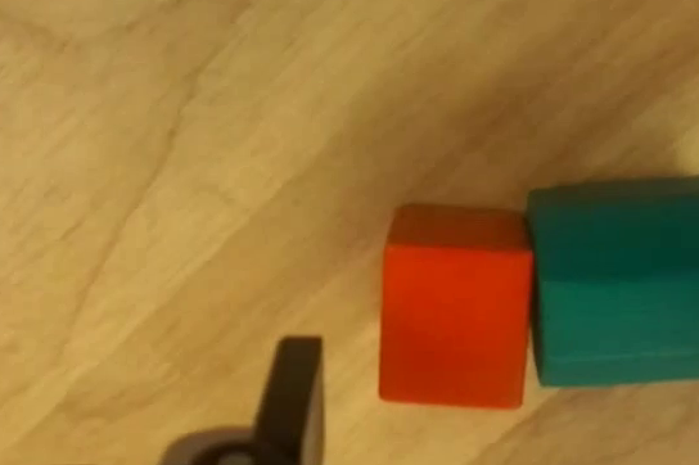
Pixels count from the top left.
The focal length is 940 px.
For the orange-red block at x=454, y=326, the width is 28 millimeters.
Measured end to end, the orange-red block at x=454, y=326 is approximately 41 millimeters.
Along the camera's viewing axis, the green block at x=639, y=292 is 169 millimeters out.
